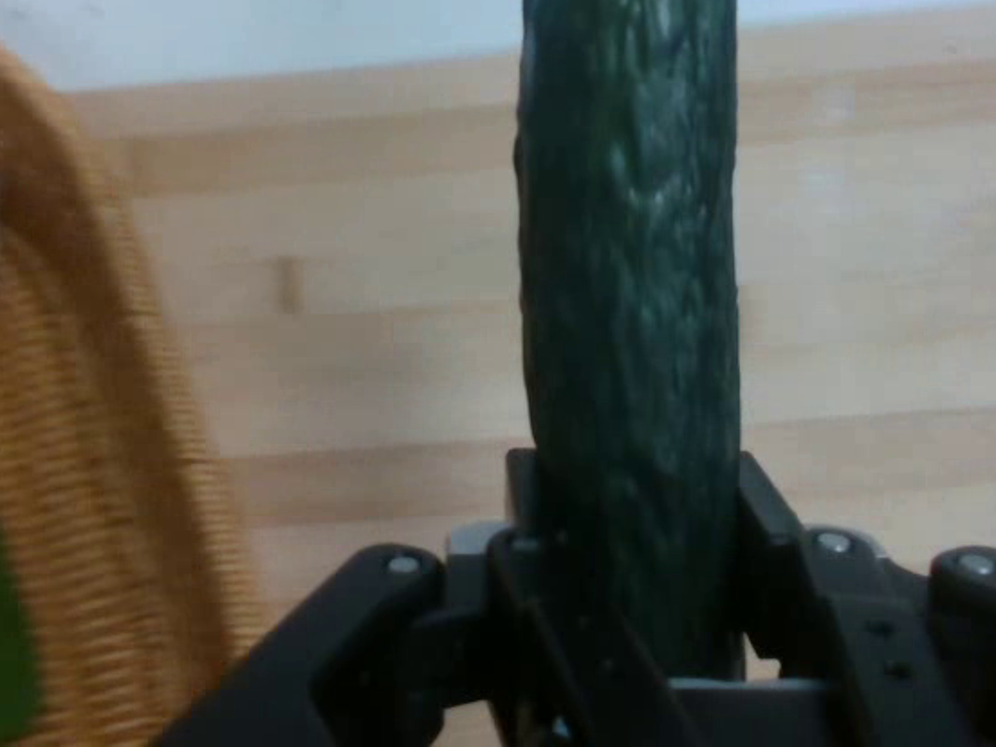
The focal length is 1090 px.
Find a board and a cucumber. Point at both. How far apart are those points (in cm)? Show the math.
Board: pixel (363, 334), depth ≈ 38.1 cm
Cucumber: pixel (632, 280), depth ≈ 14.4 cm
Gap across the image ≈ 5.6 cm
Depth gap = 38.1 - 14.4 = 23.7 cm
Straight-line distance = √(gap across the image² + depth gap²) = √(5.6² + 23.7²) = 24.4 cm
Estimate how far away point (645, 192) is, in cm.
14.4
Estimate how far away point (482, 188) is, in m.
0.388
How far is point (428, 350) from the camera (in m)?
0.378
